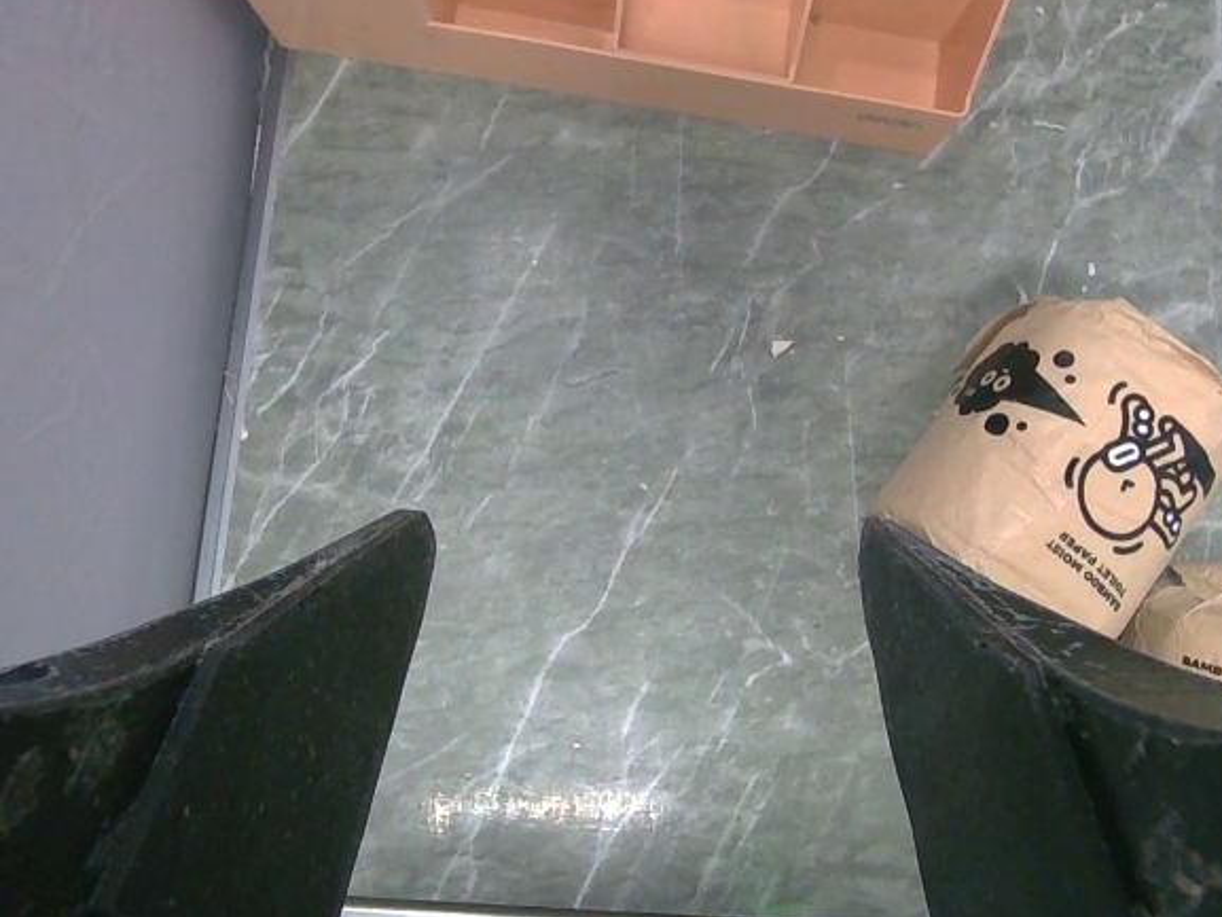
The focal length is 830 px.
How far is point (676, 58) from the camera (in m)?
0.391
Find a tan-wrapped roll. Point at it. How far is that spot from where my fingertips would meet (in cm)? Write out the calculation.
Where the fingertips would meet: at (682, 540), depth ≈ 14.9 cm
Tan-wrapped roll: at (1074, 452), depth ≈ 30.7 cm
Forward = object depth - fingertip depth = 30.7 - 14.9 = 15.8 cm
Right of the fingertips ≈ 14.7 cm
Down from the fingertips ≈ -1.3 cm
Distance = √(forward² + right² + down²) = √(15.8² + 14.7² + (-1.3)²) = 21.6 cm
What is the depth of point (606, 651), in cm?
38.2
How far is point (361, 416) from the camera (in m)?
0.382
